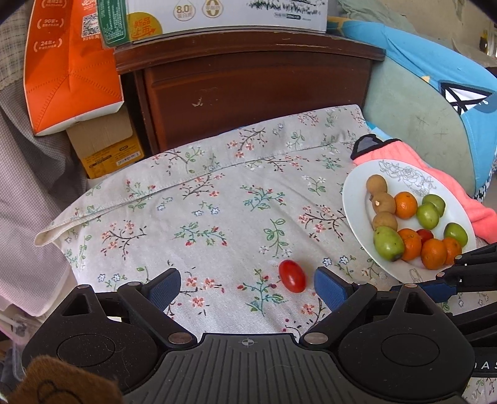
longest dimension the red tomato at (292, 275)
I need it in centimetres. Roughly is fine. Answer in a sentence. I'd put the red tomato at (292, 275) at 3 centimetres.
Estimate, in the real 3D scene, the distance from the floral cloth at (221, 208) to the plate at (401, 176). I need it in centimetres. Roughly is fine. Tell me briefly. Close to 25 centimetres.
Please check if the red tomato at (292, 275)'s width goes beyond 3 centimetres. no
